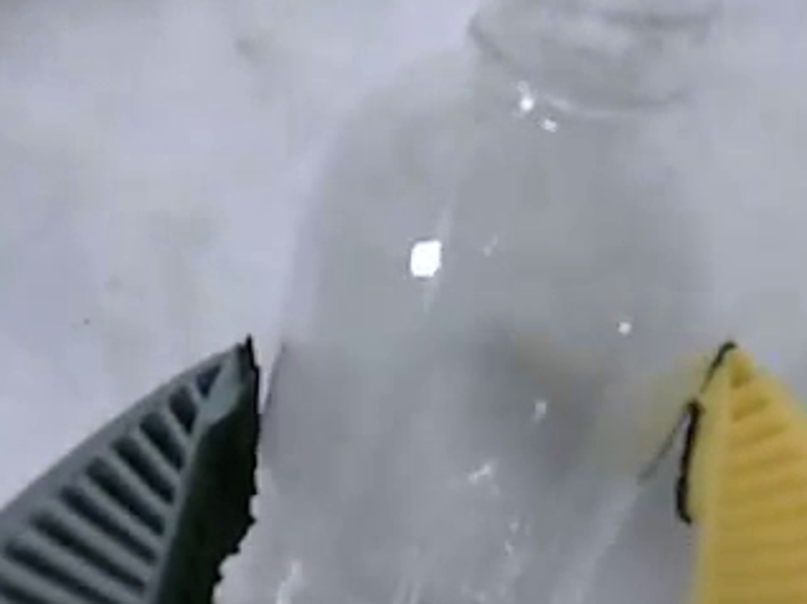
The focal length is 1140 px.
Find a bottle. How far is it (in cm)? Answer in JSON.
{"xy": [496, 285], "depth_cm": 13.9}
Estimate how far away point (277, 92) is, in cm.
14.4
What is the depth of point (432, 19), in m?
0.133
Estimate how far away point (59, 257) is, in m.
0.169
